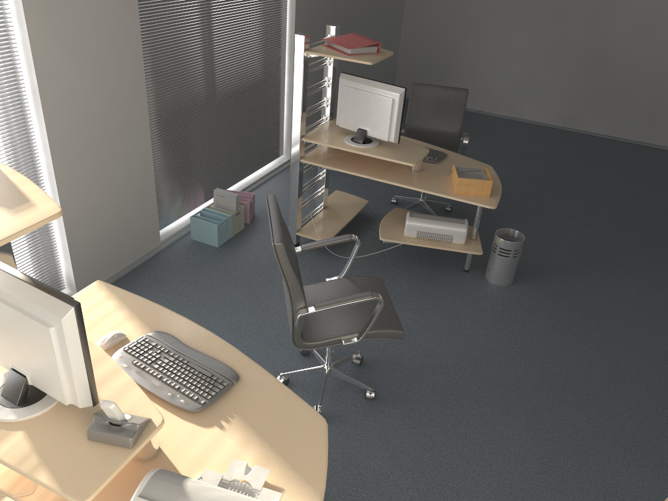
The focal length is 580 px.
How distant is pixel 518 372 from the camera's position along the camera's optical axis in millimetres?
3411

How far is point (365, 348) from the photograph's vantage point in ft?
11.5

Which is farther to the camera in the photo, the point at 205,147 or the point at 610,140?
the point at 610,140

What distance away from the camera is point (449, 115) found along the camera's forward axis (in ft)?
16.1

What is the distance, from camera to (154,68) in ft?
12.6

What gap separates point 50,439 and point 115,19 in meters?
2.55

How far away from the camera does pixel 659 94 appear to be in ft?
22.8

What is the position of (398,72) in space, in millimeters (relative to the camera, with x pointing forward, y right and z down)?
(8203, 911, -2530)

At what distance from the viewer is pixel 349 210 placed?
478 centimetres

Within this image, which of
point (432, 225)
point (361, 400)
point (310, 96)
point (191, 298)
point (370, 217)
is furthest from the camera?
point (310, 96)

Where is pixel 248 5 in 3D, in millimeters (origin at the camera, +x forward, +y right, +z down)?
(4626, -681, -1959)

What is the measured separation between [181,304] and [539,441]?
2.27 metres

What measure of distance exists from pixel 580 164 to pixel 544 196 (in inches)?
46.7

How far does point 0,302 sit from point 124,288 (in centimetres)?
225

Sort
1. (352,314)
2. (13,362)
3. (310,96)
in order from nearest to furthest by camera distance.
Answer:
(13,362)
(352,314)
(310,96)

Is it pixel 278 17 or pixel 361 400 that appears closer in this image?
pixel 361 400

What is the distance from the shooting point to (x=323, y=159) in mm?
4121

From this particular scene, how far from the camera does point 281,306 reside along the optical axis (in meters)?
3.80

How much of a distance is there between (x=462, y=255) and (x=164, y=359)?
114 inches

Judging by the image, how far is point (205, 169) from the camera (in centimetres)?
470

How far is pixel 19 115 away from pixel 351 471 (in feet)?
8.12

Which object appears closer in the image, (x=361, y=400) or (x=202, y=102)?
(x=361, y=400)

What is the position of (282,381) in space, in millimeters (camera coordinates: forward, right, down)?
(3140, -278, 713)
